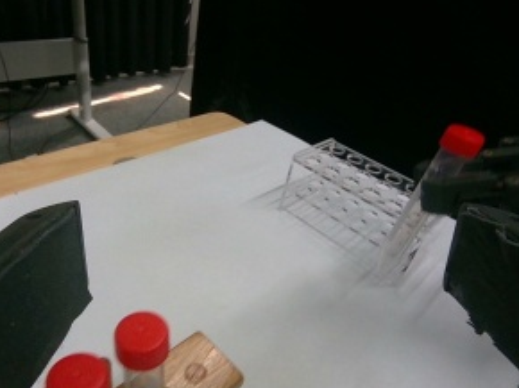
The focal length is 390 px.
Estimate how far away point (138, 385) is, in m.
0.15
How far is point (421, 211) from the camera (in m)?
0.25
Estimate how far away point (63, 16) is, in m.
1.99
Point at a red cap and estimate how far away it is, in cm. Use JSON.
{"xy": [140, 329], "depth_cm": 14.8}
